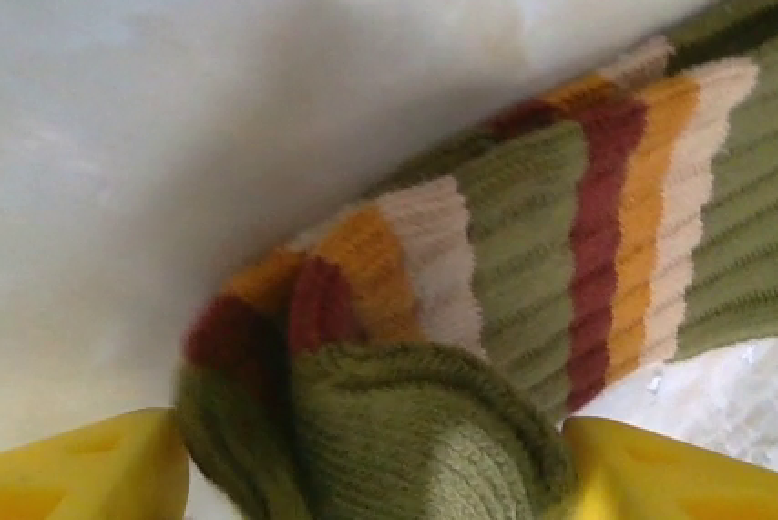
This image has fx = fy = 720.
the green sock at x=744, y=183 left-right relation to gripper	right
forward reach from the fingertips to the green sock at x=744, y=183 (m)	0.045
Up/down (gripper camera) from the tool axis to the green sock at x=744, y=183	up
